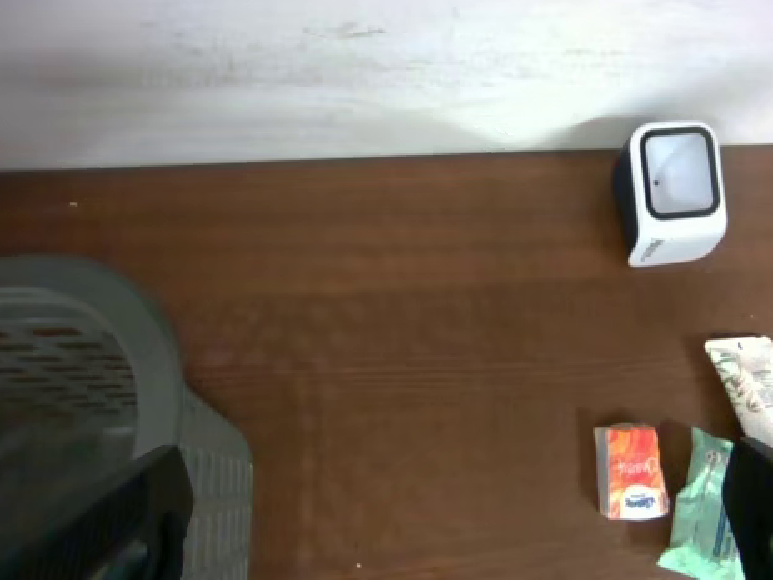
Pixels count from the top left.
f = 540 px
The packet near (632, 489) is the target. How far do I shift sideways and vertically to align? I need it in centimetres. Shift 14.8 cm to the right and 29.0 cm down.
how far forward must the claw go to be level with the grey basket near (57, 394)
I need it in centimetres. Looks like 23.3 cm.
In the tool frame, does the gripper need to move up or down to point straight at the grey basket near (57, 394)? In the end effector's frame, pointing straight at the grey basket near (57, 394) requires the gripper to move down.
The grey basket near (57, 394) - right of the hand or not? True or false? False.
